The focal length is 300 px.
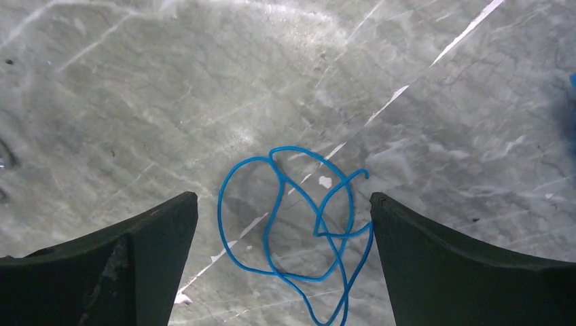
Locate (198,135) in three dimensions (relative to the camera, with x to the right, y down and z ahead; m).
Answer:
(-0.053, -0.014, 0.162)

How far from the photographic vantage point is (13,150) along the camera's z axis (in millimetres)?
187

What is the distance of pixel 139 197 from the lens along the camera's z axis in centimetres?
17.9

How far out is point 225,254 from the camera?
177mm

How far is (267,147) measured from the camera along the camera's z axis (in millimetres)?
157

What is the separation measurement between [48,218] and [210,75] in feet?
0.503

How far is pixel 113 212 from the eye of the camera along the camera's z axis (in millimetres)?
185

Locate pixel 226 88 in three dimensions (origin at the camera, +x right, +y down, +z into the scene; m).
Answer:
(-0.035, -0.038, 0.153)

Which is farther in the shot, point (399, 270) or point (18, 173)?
point (18, 173)

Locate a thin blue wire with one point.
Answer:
[219, 207]

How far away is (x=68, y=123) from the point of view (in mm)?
175

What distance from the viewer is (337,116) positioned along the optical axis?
0.481 feet

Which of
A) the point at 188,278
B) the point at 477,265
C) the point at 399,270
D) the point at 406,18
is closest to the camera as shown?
the point at 477,265

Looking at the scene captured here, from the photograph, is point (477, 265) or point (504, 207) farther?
point (504, 207)

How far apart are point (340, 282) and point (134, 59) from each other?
16.8cm

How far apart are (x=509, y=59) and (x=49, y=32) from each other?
235mm

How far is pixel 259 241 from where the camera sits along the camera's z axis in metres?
0.171

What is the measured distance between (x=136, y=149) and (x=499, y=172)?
7.59 inches
